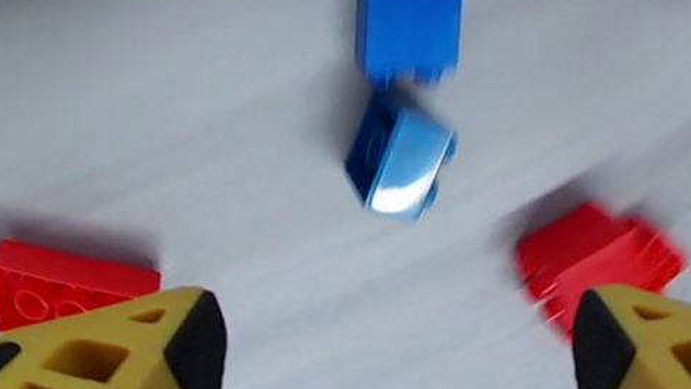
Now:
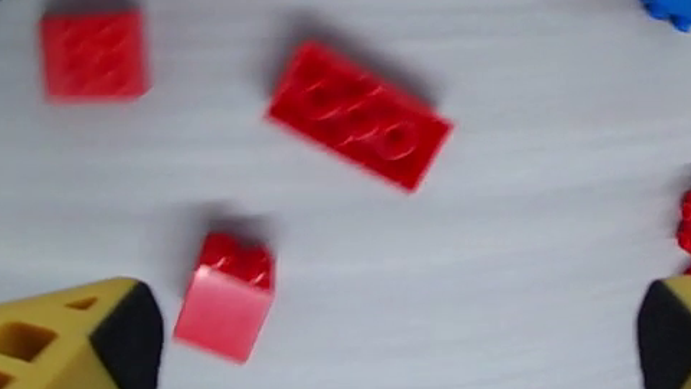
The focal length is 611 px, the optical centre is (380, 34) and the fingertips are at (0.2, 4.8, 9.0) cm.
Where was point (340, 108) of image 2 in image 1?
[50, 306]
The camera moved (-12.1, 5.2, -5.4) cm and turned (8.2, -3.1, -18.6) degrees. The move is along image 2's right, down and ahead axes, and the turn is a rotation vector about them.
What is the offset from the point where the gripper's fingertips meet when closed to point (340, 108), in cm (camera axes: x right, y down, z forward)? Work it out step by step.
In image 1: (50, 306)
Lens distortion: too large to triangulate
Depth: about 22.0 cm
Right of the camera = (x - centre x) * depth / focal length = (340 - 380) * 22.0 / 611 = -1.4 cm
Down from the camera = (y - centre y) * depth / focal length = (108 - 34) * 22.0 / 611 = 2.7 cm
Offset = (right, down, depth) - fingertips = (-1.4, 2.7, 22.0) - (0.2, 4.8, 9.0) = (-1.6, -2.1, 13.0) cm
Between the fingers? no
